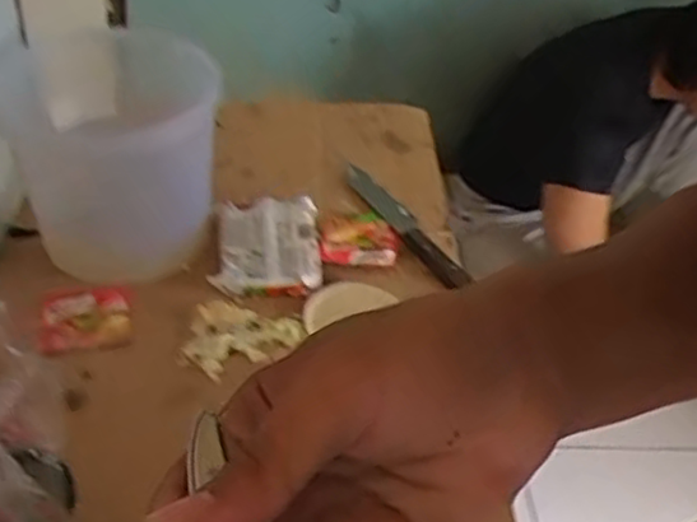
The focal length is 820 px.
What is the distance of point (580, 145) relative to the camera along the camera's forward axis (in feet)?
5.08

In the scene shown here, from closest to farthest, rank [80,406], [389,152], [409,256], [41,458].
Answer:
[41,458]
[80,406]
[409,256]
[389,152]

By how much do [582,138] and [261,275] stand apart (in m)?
0.94

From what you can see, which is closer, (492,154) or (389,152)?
(389,152)

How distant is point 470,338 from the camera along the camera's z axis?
0.24 metres

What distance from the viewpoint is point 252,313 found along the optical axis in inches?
30.81

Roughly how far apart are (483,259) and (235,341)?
35.94 inches

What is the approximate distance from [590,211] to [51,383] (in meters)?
0.93

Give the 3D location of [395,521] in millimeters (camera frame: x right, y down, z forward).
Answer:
(15, 82, 260)

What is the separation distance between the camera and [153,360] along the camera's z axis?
0.75 meters

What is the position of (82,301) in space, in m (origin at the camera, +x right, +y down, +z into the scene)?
(-0.258, 0.039, 0.786)

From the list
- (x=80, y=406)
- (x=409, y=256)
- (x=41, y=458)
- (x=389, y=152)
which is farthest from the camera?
(x=389, y=152)

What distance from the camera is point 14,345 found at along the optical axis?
2.218ft

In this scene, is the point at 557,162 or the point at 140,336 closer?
the point at 140,336

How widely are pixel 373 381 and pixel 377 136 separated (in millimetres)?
787

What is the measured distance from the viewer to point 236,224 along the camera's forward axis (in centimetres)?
83.4

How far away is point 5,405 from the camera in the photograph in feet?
2.23

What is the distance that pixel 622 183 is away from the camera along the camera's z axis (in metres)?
1.62

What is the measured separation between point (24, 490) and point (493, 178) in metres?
1.19

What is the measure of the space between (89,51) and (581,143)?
0.98 m

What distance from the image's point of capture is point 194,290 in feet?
2.63

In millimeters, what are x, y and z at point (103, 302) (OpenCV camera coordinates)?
(-237, 40, 787)

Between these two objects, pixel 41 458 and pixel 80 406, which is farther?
pixel 80 406
